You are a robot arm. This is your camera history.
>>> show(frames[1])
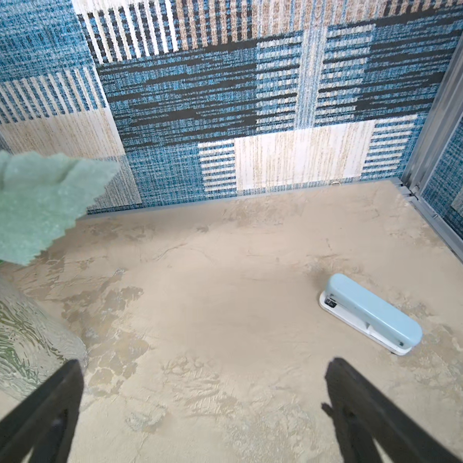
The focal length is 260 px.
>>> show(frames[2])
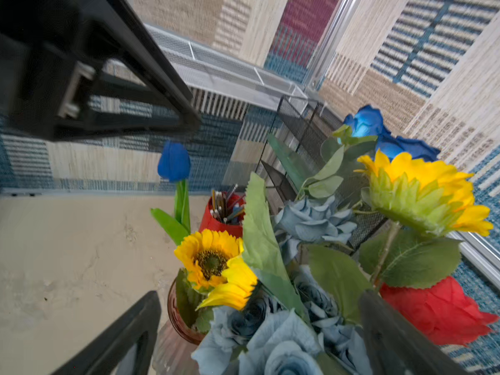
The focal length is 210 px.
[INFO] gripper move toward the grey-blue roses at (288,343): right by 16 millimeters; down by 49 millimeters; forward by 12 millimeters
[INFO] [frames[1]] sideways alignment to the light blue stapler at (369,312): right by 187 millimeters
